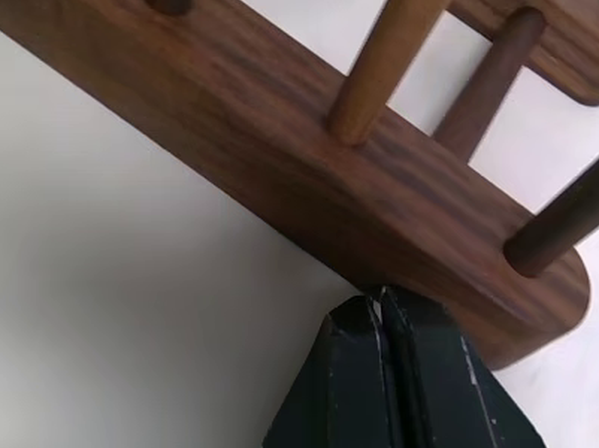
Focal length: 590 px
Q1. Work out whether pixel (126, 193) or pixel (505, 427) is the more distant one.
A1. pixel (126, 193)

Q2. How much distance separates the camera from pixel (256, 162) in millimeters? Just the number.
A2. 101

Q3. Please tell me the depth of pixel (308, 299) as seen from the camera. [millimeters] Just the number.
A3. 103

